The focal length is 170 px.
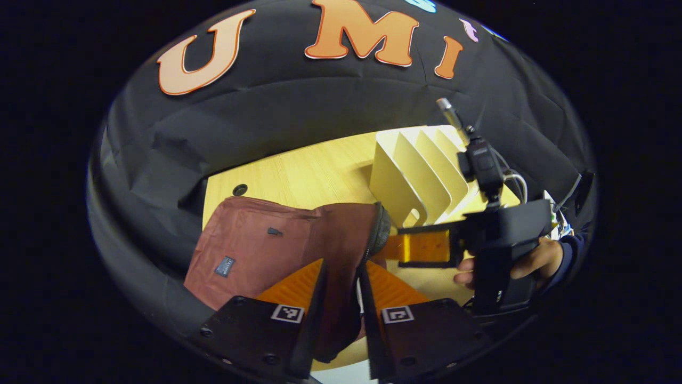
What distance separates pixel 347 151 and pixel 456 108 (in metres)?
0.597

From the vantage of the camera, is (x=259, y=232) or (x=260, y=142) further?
(x=260, y=142)

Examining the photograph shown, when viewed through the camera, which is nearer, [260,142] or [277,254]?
[277,254]

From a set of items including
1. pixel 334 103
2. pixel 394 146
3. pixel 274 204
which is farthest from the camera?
pixel 334 103

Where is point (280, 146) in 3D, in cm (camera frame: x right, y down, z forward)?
(-21.4, -19.7, 56.5)

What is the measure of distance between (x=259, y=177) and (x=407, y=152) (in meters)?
0.462

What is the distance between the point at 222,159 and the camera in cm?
48.7

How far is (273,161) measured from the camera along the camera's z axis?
58.1 centimetres

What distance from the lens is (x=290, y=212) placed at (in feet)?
1.111

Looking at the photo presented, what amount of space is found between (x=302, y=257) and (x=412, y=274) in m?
0.243

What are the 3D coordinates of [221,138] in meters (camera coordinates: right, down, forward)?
(-0.377, -0.205, 0.418)

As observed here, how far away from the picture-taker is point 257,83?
0.321 m

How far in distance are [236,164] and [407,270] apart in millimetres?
655

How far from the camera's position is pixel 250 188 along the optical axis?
1.627 feet

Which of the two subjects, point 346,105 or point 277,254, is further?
point 346,105

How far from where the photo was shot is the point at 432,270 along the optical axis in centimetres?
31.8

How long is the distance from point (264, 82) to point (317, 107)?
0.649 ft

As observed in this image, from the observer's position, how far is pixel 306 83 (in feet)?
1.254

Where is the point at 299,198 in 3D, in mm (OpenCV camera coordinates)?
(-114, 9, 469)

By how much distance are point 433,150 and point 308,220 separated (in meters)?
0.351

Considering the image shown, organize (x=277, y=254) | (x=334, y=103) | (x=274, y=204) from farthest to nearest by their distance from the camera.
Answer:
(x=334, y=103) > (x=274, y=204) > (x=277, y=254)

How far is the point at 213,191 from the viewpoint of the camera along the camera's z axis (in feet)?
1.602

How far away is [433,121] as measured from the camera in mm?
669
